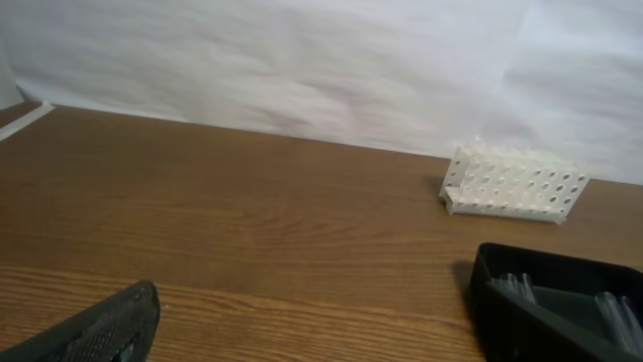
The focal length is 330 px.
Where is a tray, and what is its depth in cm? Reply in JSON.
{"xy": [563, 303], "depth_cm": 34.2}
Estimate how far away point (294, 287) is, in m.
0.323
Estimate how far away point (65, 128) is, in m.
0.550
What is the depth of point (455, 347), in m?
0.287
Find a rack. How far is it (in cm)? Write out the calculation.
Position in the image: (512, 181)
Edges: (446, 174), (582, 189)
Apparent size = sqrt((582 - 446)^2 + (189 - 174)^2) = 137 px
Real size: about 18.6 cm
Distance = focal length * real size / apparent size = 330 * 18.6 / 137 = 44.8 cm
